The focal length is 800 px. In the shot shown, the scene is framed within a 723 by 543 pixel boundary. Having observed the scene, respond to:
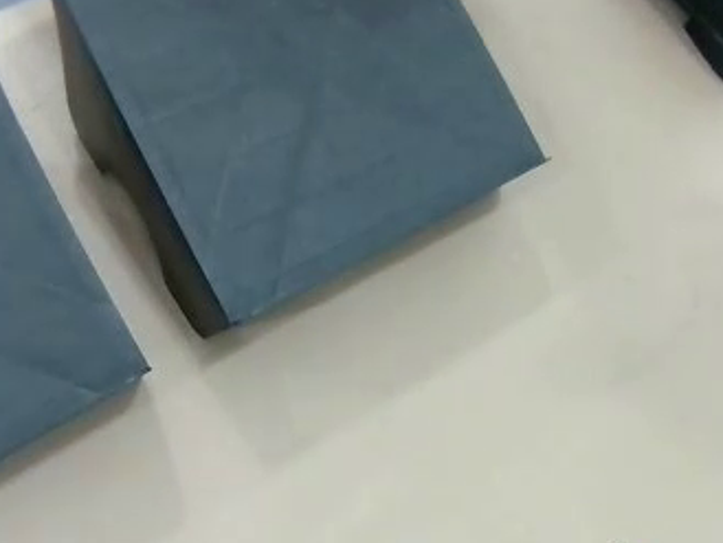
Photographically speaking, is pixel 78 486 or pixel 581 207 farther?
pixel 581 207

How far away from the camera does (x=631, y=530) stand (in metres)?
0.448

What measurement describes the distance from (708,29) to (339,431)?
17.73 inches

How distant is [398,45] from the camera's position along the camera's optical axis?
1.447 ft

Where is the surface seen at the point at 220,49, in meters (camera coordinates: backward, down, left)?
(-0.402, -0.117, 0.073)

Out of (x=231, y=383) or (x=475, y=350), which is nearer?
(x=231, y=383)

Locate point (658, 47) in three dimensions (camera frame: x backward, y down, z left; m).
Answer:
(-0.613, -0.190, -0.244)

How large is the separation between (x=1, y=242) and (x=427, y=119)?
23.6 cm

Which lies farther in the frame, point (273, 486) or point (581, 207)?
point (581, 207)

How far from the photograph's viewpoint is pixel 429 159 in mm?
436

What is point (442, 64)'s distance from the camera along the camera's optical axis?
0.449 metres

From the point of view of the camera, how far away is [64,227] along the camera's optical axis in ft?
1.176

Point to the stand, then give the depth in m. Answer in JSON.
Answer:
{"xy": [286, 60], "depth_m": 0.415}

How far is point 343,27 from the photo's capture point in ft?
1.414

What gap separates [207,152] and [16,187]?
0.096 meters

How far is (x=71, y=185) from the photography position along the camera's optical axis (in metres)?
0.451

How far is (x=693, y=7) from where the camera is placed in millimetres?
600

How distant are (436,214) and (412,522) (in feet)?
0.557
